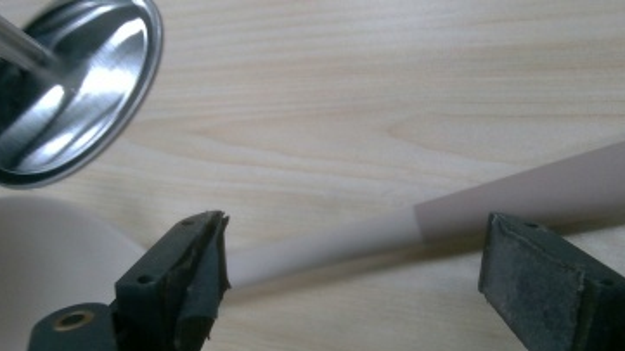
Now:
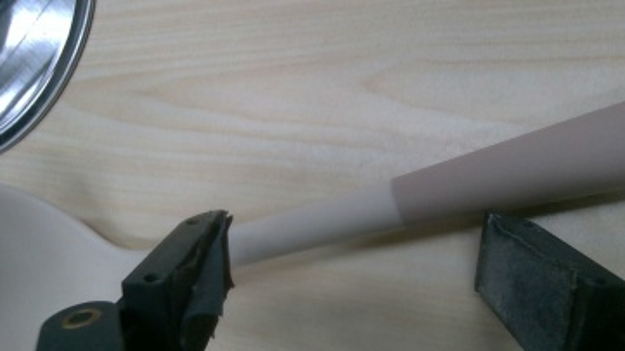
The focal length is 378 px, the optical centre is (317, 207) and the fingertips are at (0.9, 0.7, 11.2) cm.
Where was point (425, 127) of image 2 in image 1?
[437, 165]
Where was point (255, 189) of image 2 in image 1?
[291, 213]
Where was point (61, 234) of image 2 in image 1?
[112, 249]
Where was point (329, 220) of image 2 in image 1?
[359, 235]
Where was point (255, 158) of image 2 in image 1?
[292, 187]
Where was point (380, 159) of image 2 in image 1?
[399, 190]
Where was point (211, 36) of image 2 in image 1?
[258, 89]
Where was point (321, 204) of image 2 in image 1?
[351, 222]
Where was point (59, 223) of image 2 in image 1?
[111, 239]
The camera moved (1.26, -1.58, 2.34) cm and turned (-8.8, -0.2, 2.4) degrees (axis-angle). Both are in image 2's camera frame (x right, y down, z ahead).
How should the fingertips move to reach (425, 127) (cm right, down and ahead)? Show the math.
In image 1: (437, 165)
Lens distortion: small
Without the rotation = (437, 165) rotated by (8.8, 0.2, -2.4) degrees = (439, 99)
Parallax in y = 99 - 127 = -28 px
Pixels from centre = 99 - 207 = -108 px
Depth = (focal length × move down - pixels from centre × move ahead) / parallax = (378 × (-1.58) - (-108) × 2.34) / (-28) = (-597.24 - (-252.72)) / (-28) = -344.52 / (-28) = 12.3 cm
Right of the camera = (x - centre x) × depth / focal length = (425 - 317) × 12.3 / 378 = 3.5 cm
Down from the camera = (y - centre y) × depth / focal length = (127 - 207) × 12.3 / 378 = -2.6 cm
Offset = (right, down, depth) - fingertips = (3.5, -2.6, 12.3) - (0.9, 0.7, 11.2) = (2.6, -3.3, 1.1) cm
Would closing now pinch that exact spot? no
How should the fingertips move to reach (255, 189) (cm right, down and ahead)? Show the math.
In image 1: (291, 213)
Lens distortion: small
Without the rotation = (291, 213) rotated by (8.8, 0.2, -2.4) degrees = (291, 156)
Parallax in x = 291 - 255 = 36 px
Pixels from centre = 291 - 317 = -26 px
Depth = (focal length × move right - pixels from centre × move ahead) / parallax = (378 × 1.26 - (-26) × 2.34) / 36 = (476.28 - (-60.84)) / 36 = 537.12 / 36 = 14.9 cm
Right of the camera = (x - centre x) × depth / focal length = (255 - 317) × 14.9 / 378 = -2.4 cm
Down from the camera = (y - centre y) × depth / focal length = (189 - 207) × 14.9 / 378 = -0.7 cm
Offset = (right, down, depth) - fingertips = (-2.4, -0.7, 14.9) - (0.9, 0.7, 11.2) = (-3.3, -1.4, 3.7) cm
Would closing now pinch that exact spot? no
